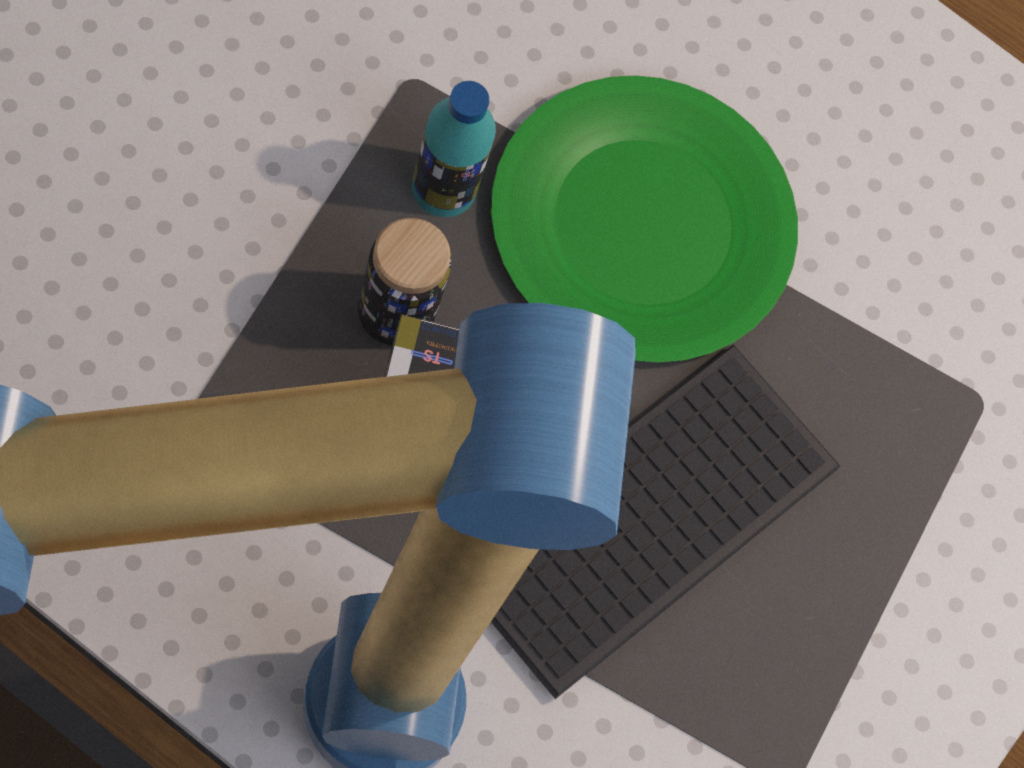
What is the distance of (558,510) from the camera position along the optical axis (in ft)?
3.929

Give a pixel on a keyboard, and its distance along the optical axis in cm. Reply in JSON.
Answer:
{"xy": [669, 520], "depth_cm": 190.8}

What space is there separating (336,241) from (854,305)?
1.406ft

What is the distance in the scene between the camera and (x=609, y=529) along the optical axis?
121.6 centimetres

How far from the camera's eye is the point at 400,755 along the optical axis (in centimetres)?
176.2

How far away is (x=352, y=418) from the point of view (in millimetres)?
1209

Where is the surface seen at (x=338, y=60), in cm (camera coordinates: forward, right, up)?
(202.1, -14.3, 26.7)

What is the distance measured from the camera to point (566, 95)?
6.632 ft

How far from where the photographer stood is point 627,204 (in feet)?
6.587

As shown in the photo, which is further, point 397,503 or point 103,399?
point 103,399

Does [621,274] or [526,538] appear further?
[621,274]

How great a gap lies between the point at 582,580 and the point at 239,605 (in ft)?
0.860

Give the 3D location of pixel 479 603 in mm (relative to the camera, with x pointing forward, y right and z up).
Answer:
(1427, -19, -128)

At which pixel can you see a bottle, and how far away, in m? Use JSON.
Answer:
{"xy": [454, 151], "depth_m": 1.875}

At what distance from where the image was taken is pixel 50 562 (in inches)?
72.50

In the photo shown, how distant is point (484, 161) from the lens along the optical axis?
6.267 feet

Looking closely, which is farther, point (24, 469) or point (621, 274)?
point (621, 274)

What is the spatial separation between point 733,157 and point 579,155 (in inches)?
5.07

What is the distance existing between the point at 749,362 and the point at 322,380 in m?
0.343
